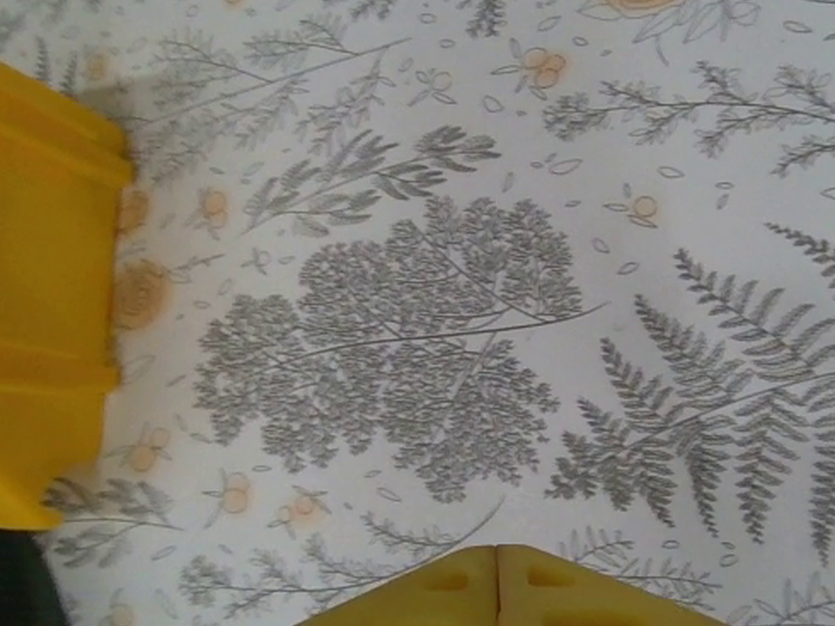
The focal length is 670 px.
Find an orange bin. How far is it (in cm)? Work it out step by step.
Location: (34, 171)
Endpoints: (35, 82), (35, 527)
Apparent span = 527 - 82 = 445 px
True span ≈ 16.4 cm
Depth = focal length * true span / apparent span = 670 * 16.4 / 445 = 24.7 cm
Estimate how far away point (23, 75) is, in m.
0.243
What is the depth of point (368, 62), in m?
0.267
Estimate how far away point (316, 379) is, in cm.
24.8
